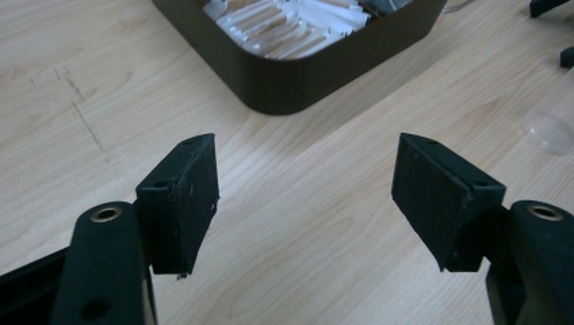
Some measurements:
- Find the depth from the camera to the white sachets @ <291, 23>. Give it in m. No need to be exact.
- 0.24 metres
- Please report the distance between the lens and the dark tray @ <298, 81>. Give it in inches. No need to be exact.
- 9 inches
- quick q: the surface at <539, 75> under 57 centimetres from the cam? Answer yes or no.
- yes
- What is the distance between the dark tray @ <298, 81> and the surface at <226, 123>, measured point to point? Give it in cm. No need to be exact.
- 7 centimetres
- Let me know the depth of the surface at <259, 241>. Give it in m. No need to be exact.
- 0.21 metres
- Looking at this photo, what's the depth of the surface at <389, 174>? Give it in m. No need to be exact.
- 0.24 metres
